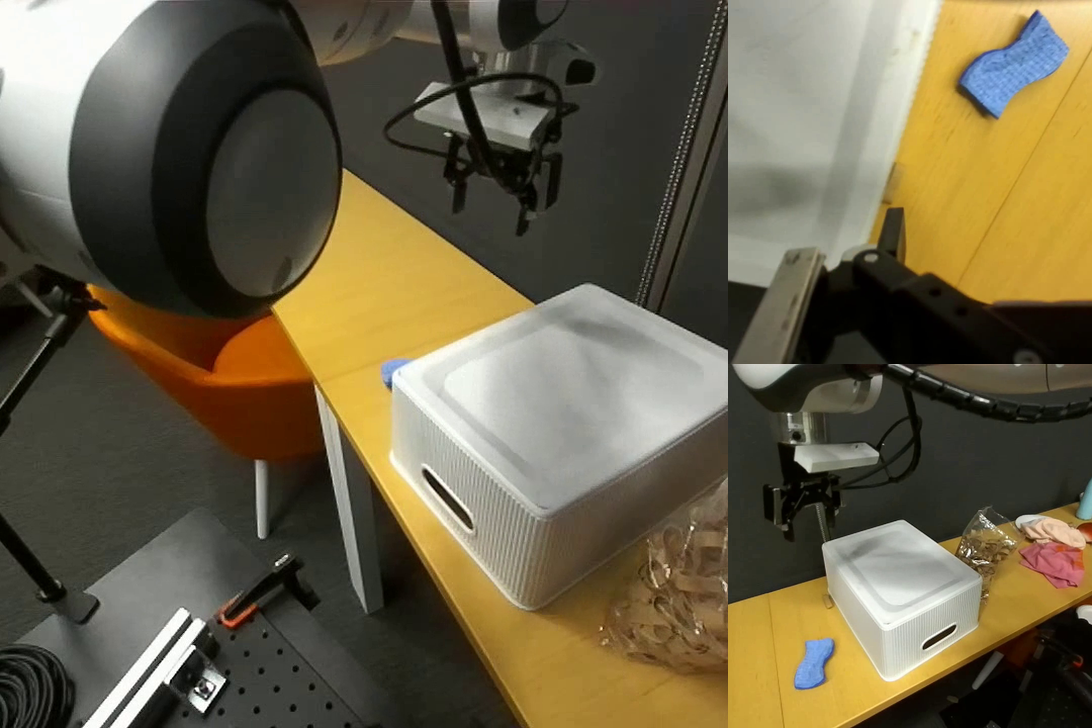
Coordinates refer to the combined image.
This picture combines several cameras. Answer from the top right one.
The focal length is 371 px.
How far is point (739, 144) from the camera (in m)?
0.267
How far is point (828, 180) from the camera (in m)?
0.286
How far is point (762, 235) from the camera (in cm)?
30.0
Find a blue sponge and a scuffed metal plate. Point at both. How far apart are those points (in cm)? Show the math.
Blue sponge: at (1014, 66), depth ~ 41.3 cm
Scuffed metal plate: at (782, 303), depth ~ 9.4 cm
Offset in the image plane ~ 20.1 cm
Depth offset = 41.3 - 9.4 = 31.9 cm
Distance = sqrt(offset in the image plane**2 + depth offset**2) = sqrt(20.1**2 + 31.9**2) = 37.7 cm
